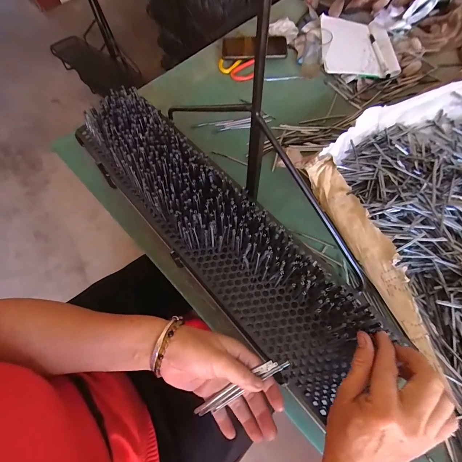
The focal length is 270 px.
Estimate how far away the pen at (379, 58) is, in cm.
64.3
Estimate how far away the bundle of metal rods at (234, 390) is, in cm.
30.0
